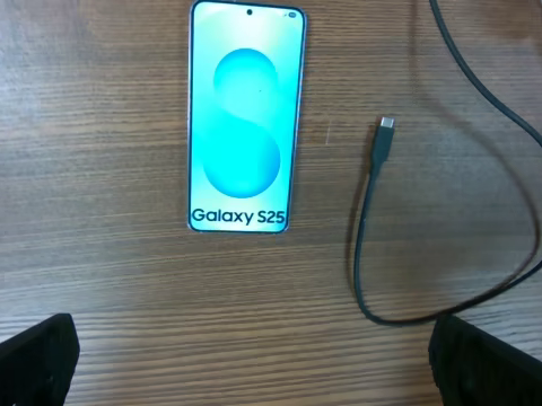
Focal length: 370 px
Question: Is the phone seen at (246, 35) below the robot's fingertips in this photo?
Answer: no

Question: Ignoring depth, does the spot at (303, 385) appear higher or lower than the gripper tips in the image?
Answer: lower

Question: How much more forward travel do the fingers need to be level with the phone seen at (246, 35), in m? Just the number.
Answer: 0.174

